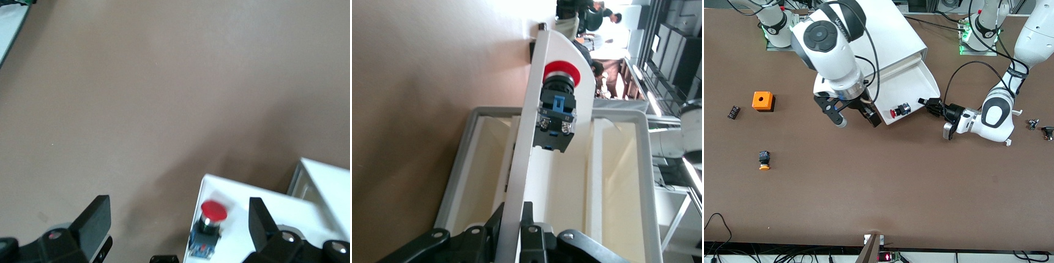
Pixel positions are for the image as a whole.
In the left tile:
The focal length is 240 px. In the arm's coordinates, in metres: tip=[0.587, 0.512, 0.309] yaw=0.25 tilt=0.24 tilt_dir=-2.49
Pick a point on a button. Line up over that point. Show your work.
Button: pixel (211, 219)
Where the gripper would land: (225, 113)
Error right in the picture ≈ 0.001 m
Error up in the picture ≈ -0.104 m
Picture right, in the arm's axes = (cos(yaw), sin(yaw)) = (cos(0.25), sin(0.25)) = (0.969, 0.247)
Picture up, in the arm's axes = (-sin(yaw), cos(yaw)) = (-0.247, 0.969)
Move = error right * picture right + error up * picture up = 0.001 * (0.969, 0.247) + (-0.104) * (-0.247, 0.969) = (0.027, -0.101) m
Goal = tip + move = (0.587, 0.512) + (0.027, -0.101) = (0.614, 0.411) m
Length of the move = sqrt(0.027^2 + (-0.101)^2) = 0.105 m
Lined up already (within 0.02 m)? 0.105 >= 0.02, so no
